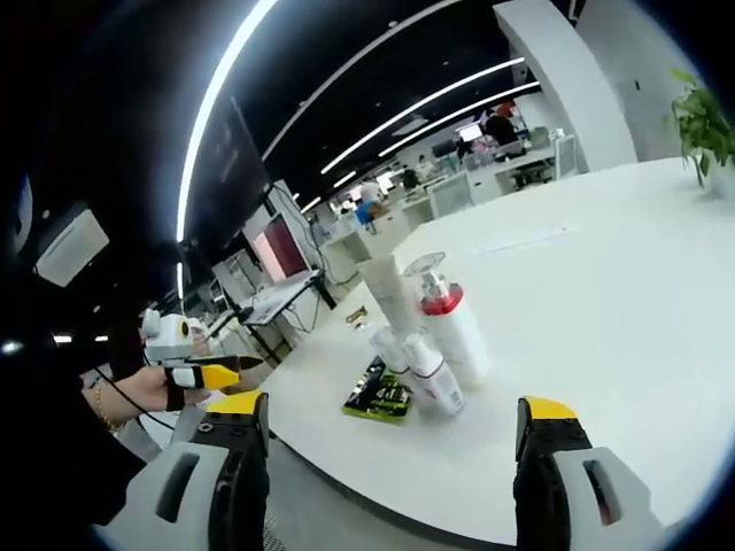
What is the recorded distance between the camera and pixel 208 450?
0.052 meters

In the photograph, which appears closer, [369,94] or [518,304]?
[518,304]

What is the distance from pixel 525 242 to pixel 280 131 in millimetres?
3841

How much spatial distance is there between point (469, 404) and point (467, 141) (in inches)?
210.88

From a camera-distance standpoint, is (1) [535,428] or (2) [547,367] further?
(2) [547,367]

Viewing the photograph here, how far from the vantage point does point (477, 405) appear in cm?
24.0

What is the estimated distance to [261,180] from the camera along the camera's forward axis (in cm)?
57.3

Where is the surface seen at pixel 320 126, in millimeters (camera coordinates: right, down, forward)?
(-1059, -2761, 3441)

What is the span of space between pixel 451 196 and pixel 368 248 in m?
1.640

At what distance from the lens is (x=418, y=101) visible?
379.1cm

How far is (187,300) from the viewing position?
419.0 cm

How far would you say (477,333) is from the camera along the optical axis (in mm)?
244

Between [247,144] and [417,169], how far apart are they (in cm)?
517.0

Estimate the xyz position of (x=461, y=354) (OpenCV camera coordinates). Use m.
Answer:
(0.082, 0.071, 0.237)

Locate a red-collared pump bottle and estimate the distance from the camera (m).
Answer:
(448,321), 0.223 m

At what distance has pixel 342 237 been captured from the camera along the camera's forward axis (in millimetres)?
3405

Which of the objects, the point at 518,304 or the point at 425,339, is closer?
the point at 425,339

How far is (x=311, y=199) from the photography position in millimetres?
5275
